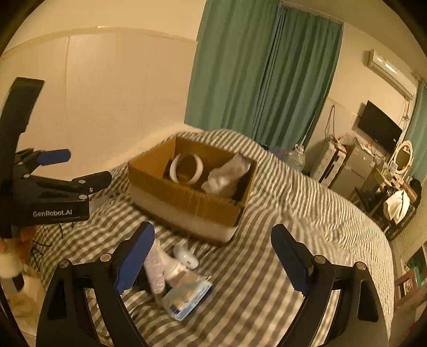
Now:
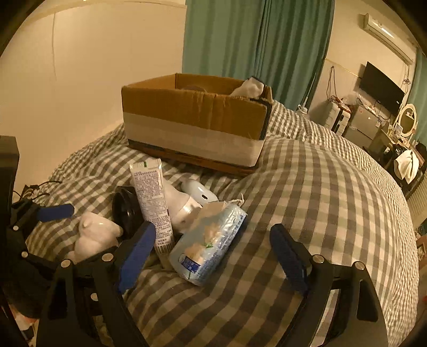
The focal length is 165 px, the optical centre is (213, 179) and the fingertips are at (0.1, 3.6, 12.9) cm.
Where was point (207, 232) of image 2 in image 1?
[185, 293]
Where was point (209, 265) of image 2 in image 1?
[186, 311]
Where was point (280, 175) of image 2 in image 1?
[243, 255]
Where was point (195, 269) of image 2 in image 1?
[177, 312]
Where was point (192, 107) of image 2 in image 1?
[184, 199]
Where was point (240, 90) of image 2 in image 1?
[229, 166]
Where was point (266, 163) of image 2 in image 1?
[238, 240]
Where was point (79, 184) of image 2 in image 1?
[92, 234]
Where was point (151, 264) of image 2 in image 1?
[149, 301]
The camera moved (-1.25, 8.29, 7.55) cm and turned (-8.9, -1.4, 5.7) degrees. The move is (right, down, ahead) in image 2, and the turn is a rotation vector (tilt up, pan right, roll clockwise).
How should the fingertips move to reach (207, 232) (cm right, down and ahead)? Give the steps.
Match in image 1: (185, 293)
Lens distortion: too large to triangulate
Estimated depth ≈ 12.7 cm
Right of the camera = (x - centre x) × depth / focal length = (207 - 213) × 12.7 / 165 = -0.5 cm
Down from the camera = (y - centre y) × depth / focal length = (232 - 179) × 12.7 / 165 = 4.1 cm
From the fingertips = (right, down, depth) - fingertips = (-0.5, 4.1, 12.7) - (0.1, 3.6, 12.9) = (-0.6, 0.5, -0.2) cm
Between the fingers? yes
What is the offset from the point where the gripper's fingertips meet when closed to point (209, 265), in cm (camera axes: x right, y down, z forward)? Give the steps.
Match in image 1: (186, 311)
Lens distortion: too large to triangulate
Estimated depth ≈ 11.3 cm
Right of the camera ≈ -0.2 cm
Down from the camera ≈ 6.5 cm
From the fingertips = (right, down, depth) - fingertips = (-0.2, 6.5, 11.3) - (0.1, 3.6, 12.9) = (-0.3, 2.9, -1.6) cm
Between the fingers? no
